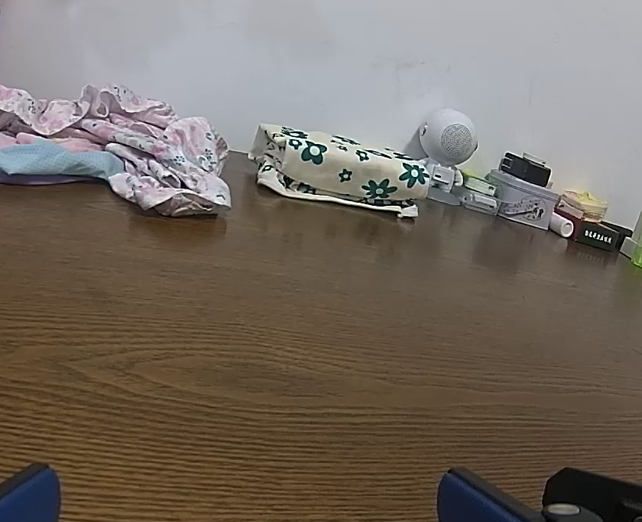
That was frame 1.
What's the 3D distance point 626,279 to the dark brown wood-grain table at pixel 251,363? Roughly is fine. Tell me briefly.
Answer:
The distance is about 65 cm.
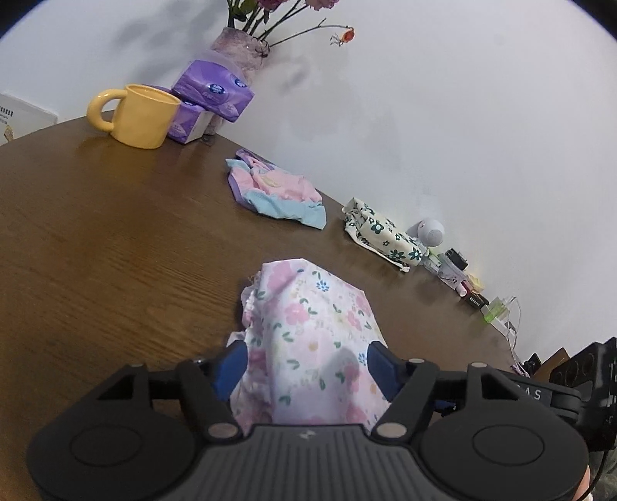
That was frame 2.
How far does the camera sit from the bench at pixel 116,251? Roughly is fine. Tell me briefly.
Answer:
It's about 19 cm away.
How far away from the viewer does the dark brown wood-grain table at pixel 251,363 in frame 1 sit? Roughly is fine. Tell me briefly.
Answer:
Somewhere near 25 cm.
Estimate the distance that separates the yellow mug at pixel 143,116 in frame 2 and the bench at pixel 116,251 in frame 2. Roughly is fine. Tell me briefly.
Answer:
24 cm or so.
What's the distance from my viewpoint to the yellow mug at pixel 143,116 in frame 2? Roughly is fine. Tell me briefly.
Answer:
About 30 cm.
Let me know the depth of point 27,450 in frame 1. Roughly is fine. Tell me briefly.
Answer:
Close to 16 cm.
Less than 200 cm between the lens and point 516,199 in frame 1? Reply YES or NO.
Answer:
YES
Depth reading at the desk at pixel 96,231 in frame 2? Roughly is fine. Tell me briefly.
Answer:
19 cm.
